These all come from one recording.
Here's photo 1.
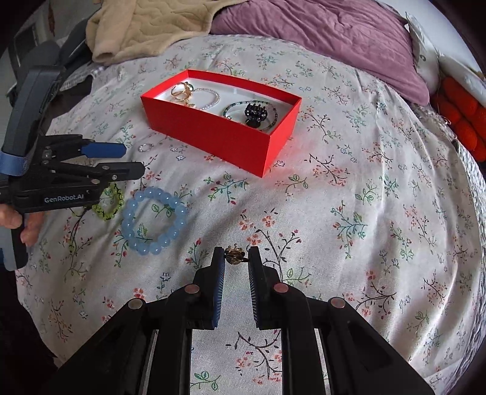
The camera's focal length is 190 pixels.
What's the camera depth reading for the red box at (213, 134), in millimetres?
179
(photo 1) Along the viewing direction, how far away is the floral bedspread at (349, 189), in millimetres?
181
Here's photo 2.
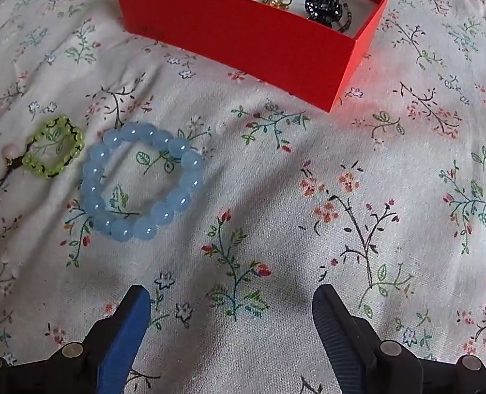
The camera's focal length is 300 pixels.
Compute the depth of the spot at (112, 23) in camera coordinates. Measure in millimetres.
211
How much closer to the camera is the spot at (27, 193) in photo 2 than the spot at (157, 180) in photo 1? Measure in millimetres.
42
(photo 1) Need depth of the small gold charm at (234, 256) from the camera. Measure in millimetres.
125
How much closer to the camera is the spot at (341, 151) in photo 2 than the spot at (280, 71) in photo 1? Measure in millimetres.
143
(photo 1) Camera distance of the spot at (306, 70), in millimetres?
293
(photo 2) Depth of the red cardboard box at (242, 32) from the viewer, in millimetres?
158
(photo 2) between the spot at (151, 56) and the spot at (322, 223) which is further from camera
spot at (151, 56)
